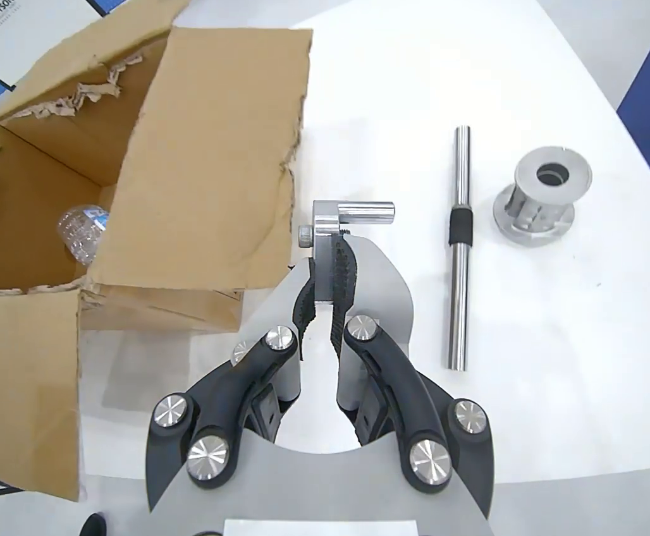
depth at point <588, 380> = 20 centimetres
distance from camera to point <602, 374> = 20 centimetres
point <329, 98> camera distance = 37 centimetres
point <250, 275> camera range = 18 centimetres
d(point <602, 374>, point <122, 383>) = 46 centimetres
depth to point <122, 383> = 35 centimetres
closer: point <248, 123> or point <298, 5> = point <248, 123>
